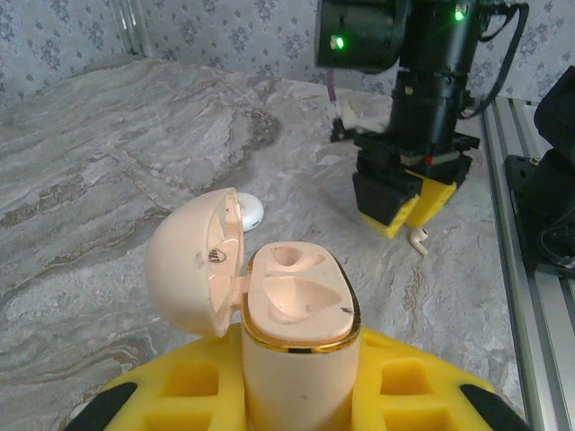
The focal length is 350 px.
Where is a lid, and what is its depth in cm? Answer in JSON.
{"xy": [194, 256], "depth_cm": 6.3}
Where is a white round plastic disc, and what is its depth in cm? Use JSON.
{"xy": [250, 206], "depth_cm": 36.6}
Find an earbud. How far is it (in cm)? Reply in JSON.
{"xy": [418, 235], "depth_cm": 36.6}
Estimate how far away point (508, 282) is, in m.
0.336
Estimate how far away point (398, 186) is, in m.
0.299
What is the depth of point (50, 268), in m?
0.324
